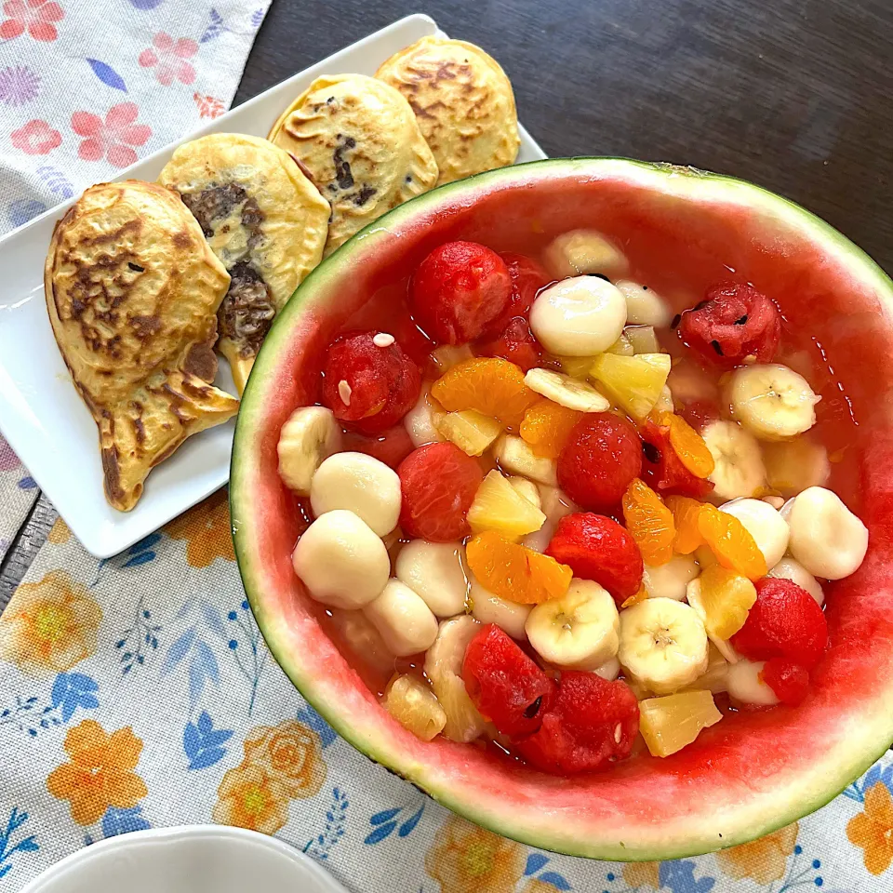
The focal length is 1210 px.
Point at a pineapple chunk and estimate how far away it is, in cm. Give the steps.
Pixel: (675, 720)
Opposite edges: (642, 735), (713, 703)
Apparent size = sqrt((713 - 642)^2 + (735 - 703)^2) = 78 px
Real size: about 2.3 cm
Depth = focal length * real size / apparent size = 1210 * 2.3 / 78 = 35.7 cm
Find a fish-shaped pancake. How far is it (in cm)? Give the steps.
Pixel: (136, 326)
Opposite edges: (125, 180), (136, 501)
Apparent size = sqrt((136 - 125)^2 + (501 - 180)^2) = 321 px
Real size: about 10.9 cm
Depth = focal length * real size / apparent size = 1210 * 10.9 / 321 = 41.1 cm
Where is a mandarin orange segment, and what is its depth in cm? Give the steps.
Pixel: (515, 570)
Opposite edges: (465, 549), (566, 591)
Apparent size = sqrt((566 - 465)^2 + (591 - 549)^2) = 109 px
Real size: about 3.2 cm
Depth = focal length * real size / apparent size = 1210 * 3.2 / 109 = 35.5 cm
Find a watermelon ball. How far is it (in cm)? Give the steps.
Pixel: (584, 726)
Opposite edges: (532, 765), (631, 691)
Apparent size = sqrt((631 - 532)^2 + (765 - 691)^2) = 124 px
Real size: about 3.5 cm
Depth = focal length * real size / apparent size = 1210 * 3.5 / 124 = 34.2 cm
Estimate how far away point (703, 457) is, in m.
0.361
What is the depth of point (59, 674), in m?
0.409
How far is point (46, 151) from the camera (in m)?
0.451
